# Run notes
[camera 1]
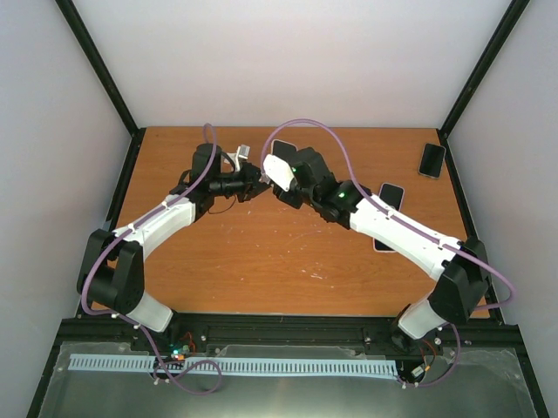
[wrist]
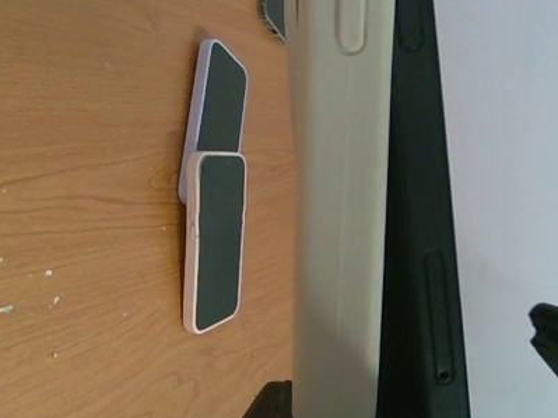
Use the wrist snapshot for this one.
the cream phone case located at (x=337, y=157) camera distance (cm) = 6.9
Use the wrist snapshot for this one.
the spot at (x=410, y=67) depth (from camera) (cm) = 7.9
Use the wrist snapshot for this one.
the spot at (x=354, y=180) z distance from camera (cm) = 6.9
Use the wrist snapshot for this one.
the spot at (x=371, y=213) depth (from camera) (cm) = 7.0
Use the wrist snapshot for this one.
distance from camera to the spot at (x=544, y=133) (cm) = 64.3
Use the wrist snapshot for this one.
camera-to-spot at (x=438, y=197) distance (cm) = 7.8
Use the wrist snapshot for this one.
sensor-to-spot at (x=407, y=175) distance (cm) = 7.8
